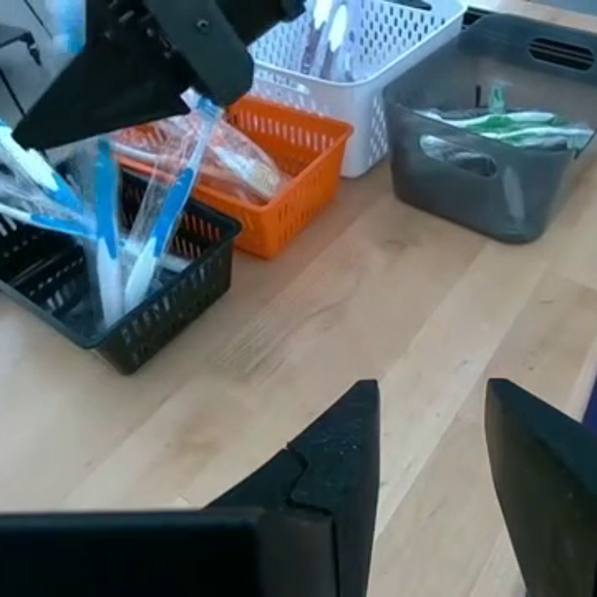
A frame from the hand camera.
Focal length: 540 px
**Question:** Quick one: gripper-relative move to the orange basket at (267,184), all three components?
A) left by 8.3 cm / up by 0.9 cm / forward by 25.6 cm
B) right by 8.3 cm / up by 0.9 cm / forward by 25.6 cm
**Answer:** A

**Question:** In this picture, how far from the camera is the white basket at (375,75)?
A) 58.2 cm
B) 37.4 cm
**Answer:** B

**Question:** State the up/down offset of the white basket at (375,75) from the gripper's pointing line in the gripper's frame.
A) up by 7.8 cm
B) down by 7.8 cm
**Answer:** A

**Question:** Relative to my fingertips, how far to the side is the white basket at (375,75), in centimeters?
**Answer:** Left by 1.4 cm.

